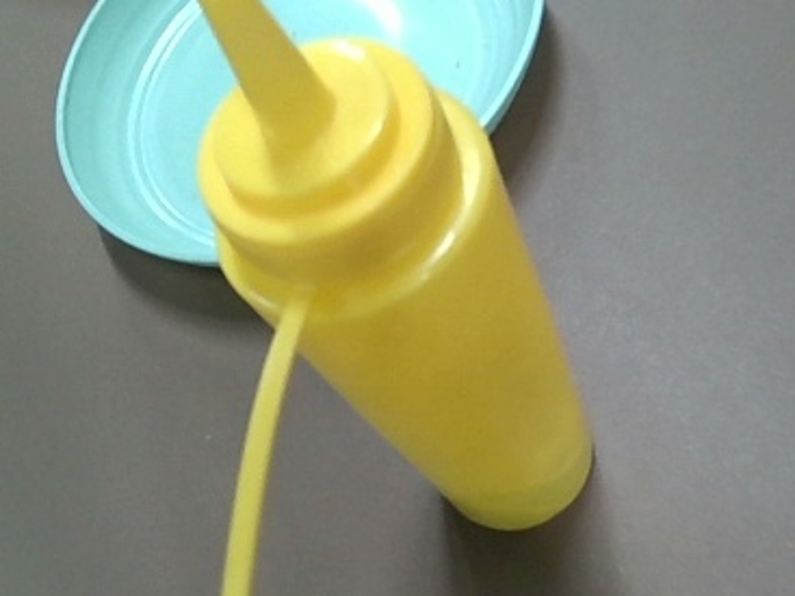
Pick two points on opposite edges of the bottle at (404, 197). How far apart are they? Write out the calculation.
True span ~ 4.1 cm
Edge pixels: (297, 305), (477, 124)
Span in pixels = sqrt((477 - 297)**2 + (305 - 124)**2) = 255 px
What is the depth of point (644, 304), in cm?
26.5
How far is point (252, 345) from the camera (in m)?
0.298
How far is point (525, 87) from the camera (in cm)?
31.1
